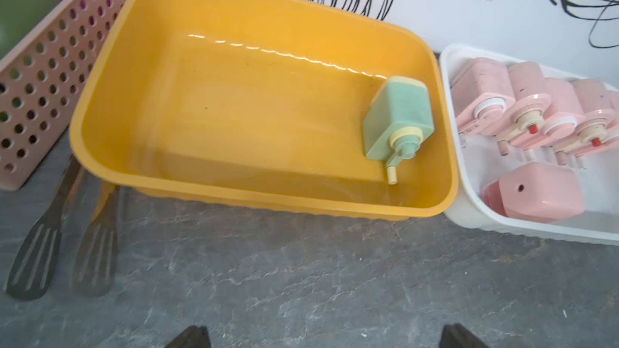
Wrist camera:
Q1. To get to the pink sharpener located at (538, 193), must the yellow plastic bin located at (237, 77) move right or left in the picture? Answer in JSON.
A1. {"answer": "right"}

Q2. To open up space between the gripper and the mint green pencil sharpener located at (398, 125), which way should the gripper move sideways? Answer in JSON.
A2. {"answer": "left"}

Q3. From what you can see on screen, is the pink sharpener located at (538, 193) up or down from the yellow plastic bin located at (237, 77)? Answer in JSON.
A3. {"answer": "down"}

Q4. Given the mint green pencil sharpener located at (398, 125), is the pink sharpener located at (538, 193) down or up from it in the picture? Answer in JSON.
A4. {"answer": "down"}

